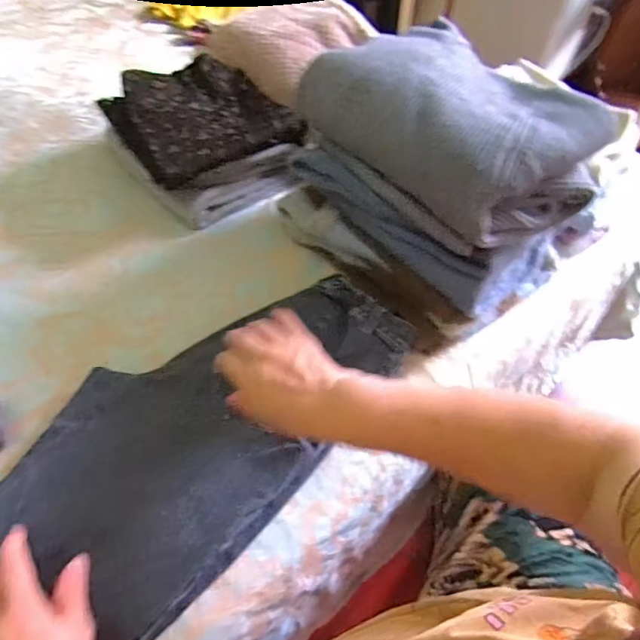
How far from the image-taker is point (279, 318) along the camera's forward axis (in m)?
0.53

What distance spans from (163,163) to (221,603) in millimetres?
549

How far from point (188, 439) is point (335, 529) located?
194 millimetres

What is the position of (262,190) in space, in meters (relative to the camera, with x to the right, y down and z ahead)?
(-0.095, -0.215, 0.839)

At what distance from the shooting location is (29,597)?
15.99 inches

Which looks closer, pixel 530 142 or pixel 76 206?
pixel 530 142

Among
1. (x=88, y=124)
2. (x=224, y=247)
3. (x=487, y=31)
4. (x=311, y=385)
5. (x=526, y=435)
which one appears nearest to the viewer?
(x=526, y=435)

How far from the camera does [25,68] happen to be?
1.08 m

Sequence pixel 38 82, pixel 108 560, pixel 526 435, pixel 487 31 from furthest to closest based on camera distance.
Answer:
1. pixel 487 31
2. pixel 38 82
3. pixel 108 560
4. pixel 526 435

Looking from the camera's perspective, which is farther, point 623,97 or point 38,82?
point 623,97

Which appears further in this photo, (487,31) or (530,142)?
(487,31)

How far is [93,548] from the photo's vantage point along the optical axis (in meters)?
0.51

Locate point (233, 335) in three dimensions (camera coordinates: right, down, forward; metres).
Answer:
(-0.089, 0.016, 0.519)

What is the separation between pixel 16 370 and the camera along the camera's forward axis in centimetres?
63.2

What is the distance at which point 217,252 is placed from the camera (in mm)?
781

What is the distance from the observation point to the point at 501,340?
2.334 feet

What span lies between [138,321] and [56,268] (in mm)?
156

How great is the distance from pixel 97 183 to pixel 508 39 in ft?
6.12

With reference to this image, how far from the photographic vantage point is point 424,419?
409 millimetres

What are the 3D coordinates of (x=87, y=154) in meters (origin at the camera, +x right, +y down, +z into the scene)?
(-0.407, -0.290, 0.884)

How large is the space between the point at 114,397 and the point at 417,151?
0.44 metres

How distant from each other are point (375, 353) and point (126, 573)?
1.171 ft

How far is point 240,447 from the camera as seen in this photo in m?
0.56
